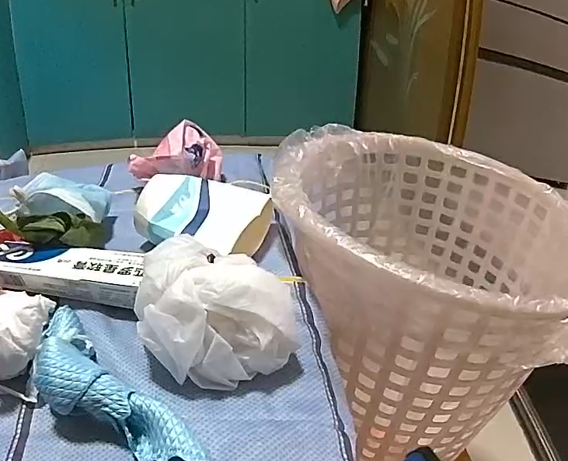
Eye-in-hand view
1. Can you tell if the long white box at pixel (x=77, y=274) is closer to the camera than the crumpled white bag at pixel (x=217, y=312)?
No
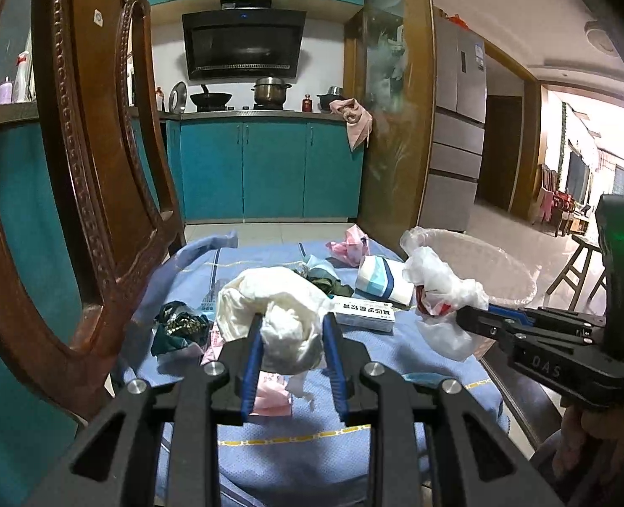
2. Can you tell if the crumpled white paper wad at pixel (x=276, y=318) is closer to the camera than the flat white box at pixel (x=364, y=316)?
Yes
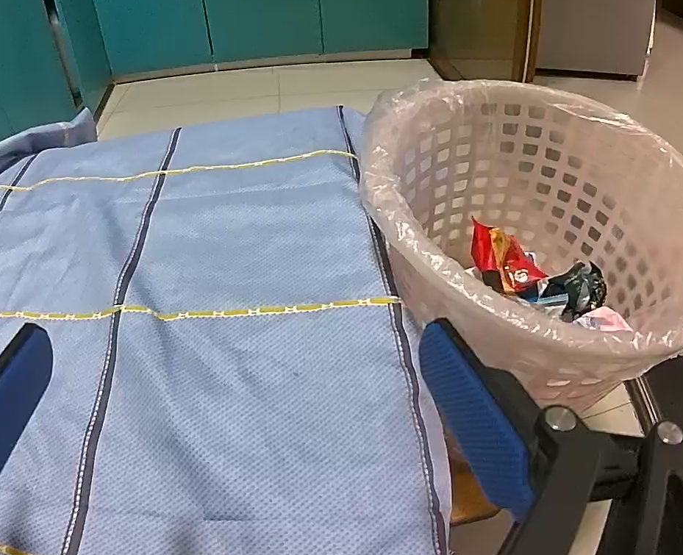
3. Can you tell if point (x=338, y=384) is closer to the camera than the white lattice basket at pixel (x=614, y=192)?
Yes
